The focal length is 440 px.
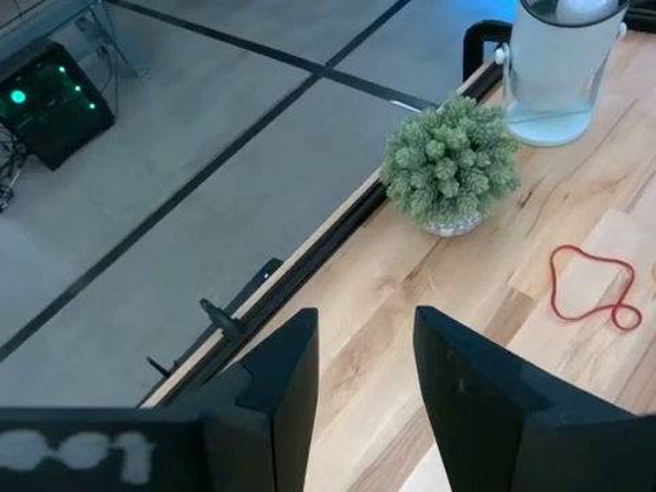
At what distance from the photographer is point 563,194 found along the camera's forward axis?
520mm

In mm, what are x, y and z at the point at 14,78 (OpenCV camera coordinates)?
(-1509, -805, 2120)

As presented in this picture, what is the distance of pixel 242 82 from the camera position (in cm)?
241.9

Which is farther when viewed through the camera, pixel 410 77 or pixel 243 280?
pixel 410 77

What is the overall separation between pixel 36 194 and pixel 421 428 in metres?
2.53

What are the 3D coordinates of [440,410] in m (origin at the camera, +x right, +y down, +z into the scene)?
(0.023, 0.033, 0.088)

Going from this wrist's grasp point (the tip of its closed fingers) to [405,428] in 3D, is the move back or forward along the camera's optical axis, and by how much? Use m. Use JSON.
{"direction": "forward", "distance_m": 0.308}

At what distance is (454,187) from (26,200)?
2522mm

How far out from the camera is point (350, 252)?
1.807 ft

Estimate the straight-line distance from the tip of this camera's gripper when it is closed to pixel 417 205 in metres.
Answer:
0.35

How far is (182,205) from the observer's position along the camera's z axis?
77.32 inches

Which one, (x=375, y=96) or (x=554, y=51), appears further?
(x=375, y=96)

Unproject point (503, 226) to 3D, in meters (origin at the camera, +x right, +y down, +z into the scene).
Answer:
(0.205, -0.023, 0.517)

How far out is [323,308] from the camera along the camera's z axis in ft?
1.69

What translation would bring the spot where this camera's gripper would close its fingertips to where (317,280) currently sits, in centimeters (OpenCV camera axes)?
(-2.3, 2.2, 43.0)

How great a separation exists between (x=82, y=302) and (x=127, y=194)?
582 mm

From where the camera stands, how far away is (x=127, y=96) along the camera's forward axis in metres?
2.65

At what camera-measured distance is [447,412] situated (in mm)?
85

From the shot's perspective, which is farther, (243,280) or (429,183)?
(243,280)

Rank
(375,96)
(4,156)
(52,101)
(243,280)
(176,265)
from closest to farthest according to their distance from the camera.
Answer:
1. (243,280)
2. (176,265)
3. (375,96)
4. (52,101)
5. (4,156)

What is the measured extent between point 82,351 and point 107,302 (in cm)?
20.5

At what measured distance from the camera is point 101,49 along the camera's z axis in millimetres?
2720

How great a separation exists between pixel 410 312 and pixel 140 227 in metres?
1.73

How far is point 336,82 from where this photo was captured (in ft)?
7.21

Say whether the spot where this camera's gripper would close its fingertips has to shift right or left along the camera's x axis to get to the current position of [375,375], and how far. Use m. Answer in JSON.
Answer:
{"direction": "right", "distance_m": 0.038}

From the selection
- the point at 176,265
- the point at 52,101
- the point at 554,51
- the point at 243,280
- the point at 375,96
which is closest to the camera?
the point at 554,51

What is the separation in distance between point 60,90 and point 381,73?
164.0 cm
